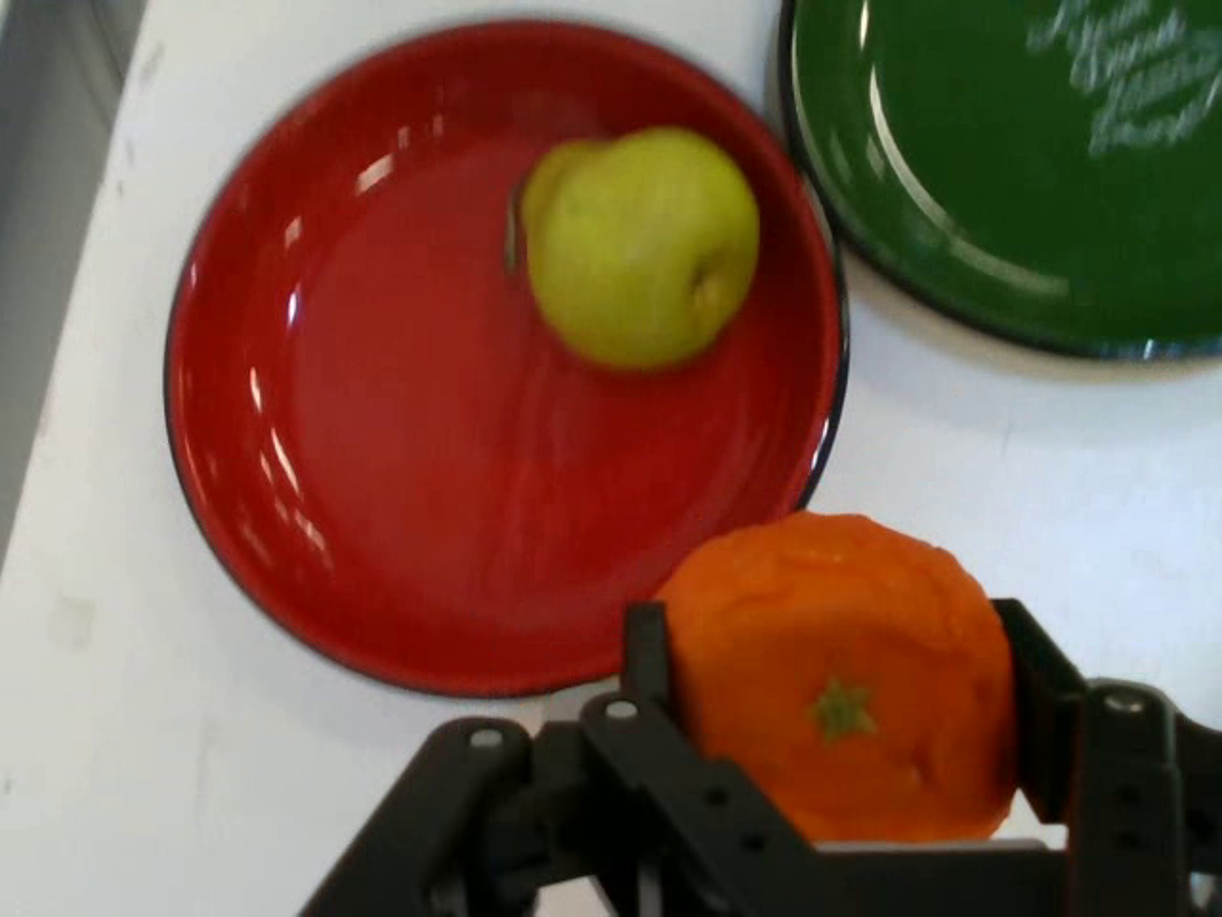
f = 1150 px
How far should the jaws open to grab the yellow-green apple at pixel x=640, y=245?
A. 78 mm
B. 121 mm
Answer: A. 78 mm
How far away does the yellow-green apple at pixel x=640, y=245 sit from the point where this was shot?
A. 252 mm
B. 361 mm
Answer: B. 361 mm
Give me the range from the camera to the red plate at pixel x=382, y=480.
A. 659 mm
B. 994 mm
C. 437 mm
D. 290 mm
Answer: C. 437 mm
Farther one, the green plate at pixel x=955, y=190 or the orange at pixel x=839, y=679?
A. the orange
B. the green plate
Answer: B. the green plate
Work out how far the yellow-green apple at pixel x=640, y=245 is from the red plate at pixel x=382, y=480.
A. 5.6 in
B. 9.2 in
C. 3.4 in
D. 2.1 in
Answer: A. 5.6 in
